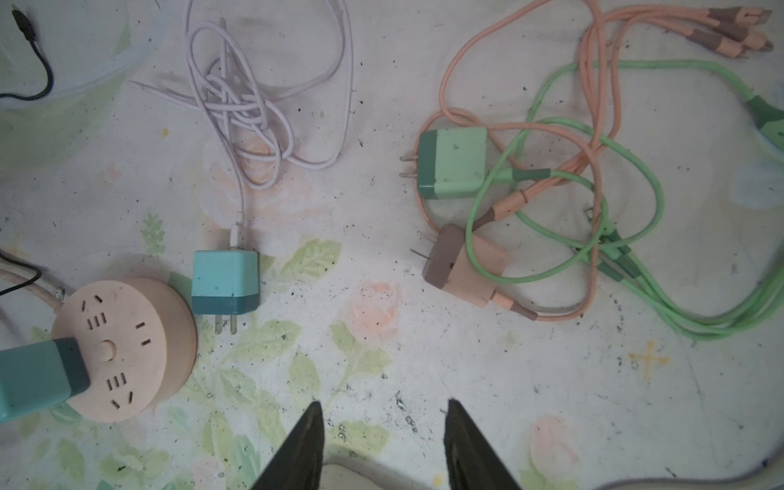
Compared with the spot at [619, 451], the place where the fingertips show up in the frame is higher.
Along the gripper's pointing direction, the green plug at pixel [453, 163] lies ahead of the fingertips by 12.5 cm.
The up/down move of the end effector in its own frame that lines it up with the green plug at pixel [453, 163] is 5.8 cm up.
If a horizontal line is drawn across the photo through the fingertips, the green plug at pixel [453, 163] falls above it.
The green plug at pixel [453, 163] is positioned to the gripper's right.
